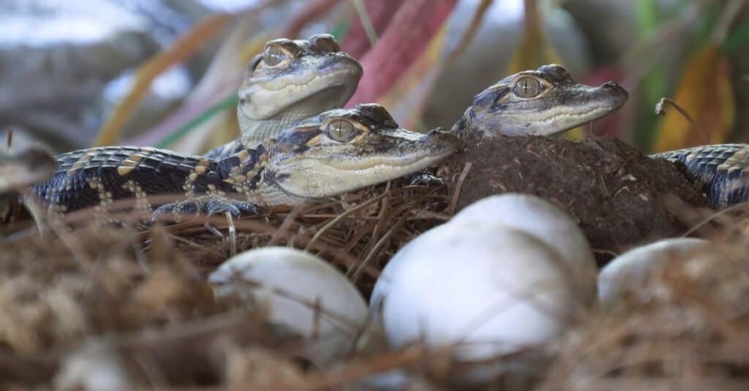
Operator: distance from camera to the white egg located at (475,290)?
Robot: 28.3 cm
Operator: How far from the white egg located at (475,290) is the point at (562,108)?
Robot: 13.8 cm
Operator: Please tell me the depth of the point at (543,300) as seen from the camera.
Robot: 28.1 cm
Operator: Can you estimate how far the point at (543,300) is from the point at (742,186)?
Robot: 14.9 cm
